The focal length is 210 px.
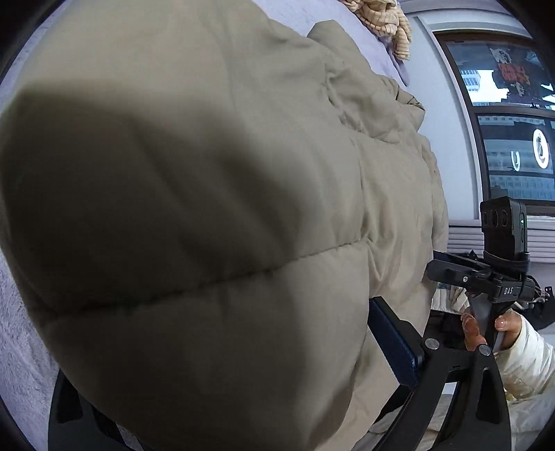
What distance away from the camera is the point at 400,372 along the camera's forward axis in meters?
0.064

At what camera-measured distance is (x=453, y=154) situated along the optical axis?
0.843 meters

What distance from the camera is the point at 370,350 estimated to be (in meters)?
0.116

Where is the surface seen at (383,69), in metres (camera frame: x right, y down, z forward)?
(0.282, -0.451, 0.394)

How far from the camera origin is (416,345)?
6.3 cm

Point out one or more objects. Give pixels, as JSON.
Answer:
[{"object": "window", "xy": [510, 115]}, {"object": "striped cloth", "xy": [385, 20]}]

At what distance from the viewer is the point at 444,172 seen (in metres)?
0.969

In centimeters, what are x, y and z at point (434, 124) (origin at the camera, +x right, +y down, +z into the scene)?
(79.1, -57.3, 76.8)

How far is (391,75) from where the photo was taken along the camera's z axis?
1.527ft

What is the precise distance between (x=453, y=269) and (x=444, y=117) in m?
1.077

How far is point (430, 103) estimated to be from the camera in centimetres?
68.8

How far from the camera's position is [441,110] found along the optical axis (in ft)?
2.258
